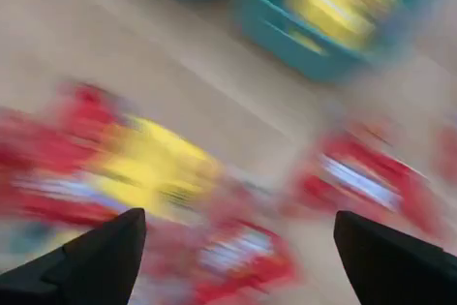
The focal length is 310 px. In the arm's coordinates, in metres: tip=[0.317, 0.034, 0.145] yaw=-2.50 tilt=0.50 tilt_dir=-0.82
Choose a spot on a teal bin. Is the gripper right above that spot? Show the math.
Teal bin: at (267, 22)
Spot straight below the gripper: (235, 212)
Offset right in the image ≈ 0.027 m
Offset up in the image ≈ 0.152 m
Image right, in the arm's axes = (cos(yaw), sin(yaw)) = (cos(-2.50), sin(-2.50)) = (-0.801, -0.598)
Image up, in the arm's axes = (-sin(yaw), cos(yaw)) = (0.598, -0.801)
Move = offset right · image right + offset up · image up = 0.027 · (-0.801, -0.598) + 0.152 · (0.598, -0.801) = (0.069, -0.138) m
New position = tip + move = (0.317, 0.034) + (0.069, -0.138) = (0.386, -0.104) m
Length of the move = √(0.069² + (-0.138)²) = 0.154 m
Lined up (within 0.02 m)? 0.154 ≥ 0.02, so no
